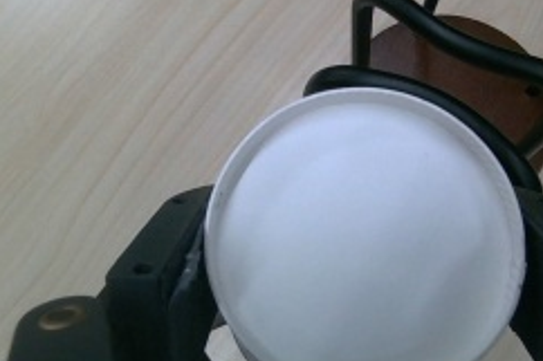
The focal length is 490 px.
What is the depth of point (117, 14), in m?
0.275
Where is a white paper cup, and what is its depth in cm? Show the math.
Location: (364, 229)
Endpoints: (217, 293), (512, 195)
Size in the image = √((512 − 217)² + (293 − 195)²) = 311 px
Actual size ≈ 5.2 cm
Depth = focal length × actual size / size in the image = 490 × 5.2 / 311 = 8.2 cm
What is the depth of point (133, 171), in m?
0.251
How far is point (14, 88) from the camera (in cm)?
26.6
